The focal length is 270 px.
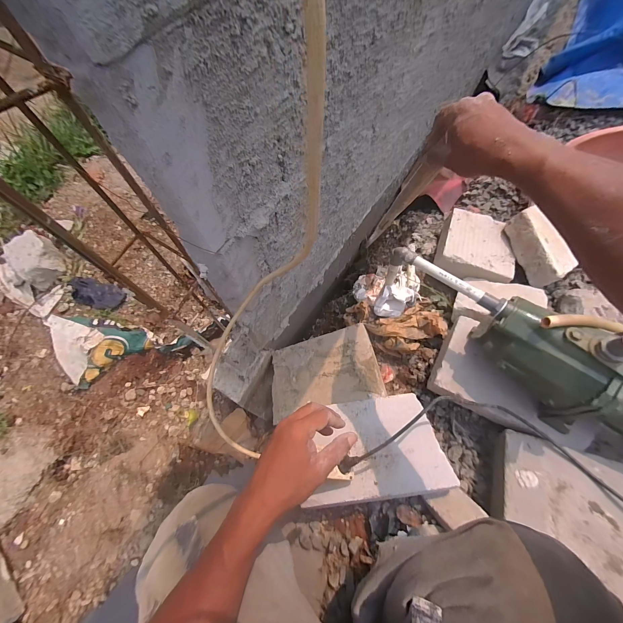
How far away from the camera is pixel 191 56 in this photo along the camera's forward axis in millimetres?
207

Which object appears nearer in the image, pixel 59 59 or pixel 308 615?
pixel 59 59

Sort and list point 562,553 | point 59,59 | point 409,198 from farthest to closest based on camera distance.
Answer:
point 409,198
point 562,553
point 59,59

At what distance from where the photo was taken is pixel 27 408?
65.1 cm

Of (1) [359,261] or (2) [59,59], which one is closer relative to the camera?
(2) [59,59]

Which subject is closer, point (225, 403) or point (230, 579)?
point (230, 579)

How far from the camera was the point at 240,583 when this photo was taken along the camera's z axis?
254 millimetres

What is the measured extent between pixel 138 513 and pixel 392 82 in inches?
41.03

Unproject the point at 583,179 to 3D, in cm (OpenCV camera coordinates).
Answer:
(22.4, -10.9, 21.9)

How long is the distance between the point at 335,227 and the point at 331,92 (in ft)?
1.058

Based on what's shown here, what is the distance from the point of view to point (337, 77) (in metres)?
0.364

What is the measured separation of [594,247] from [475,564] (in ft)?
0.943

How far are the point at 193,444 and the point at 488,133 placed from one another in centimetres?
88.1

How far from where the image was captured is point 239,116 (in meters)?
0.269

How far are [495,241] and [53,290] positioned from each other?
1.306 meters

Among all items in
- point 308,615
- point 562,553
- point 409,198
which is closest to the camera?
point 562,553

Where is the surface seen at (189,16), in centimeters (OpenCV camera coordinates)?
(-8.8, -21.3, 19.2)

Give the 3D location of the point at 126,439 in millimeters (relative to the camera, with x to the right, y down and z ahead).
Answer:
(-470, 325, 674)

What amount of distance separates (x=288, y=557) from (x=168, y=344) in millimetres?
618

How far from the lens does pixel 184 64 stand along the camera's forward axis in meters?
0.206

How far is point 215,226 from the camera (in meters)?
0.328

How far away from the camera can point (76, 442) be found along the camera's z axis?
0.647 metres

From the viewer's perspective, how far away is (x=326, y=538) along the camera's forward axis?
56.5cm
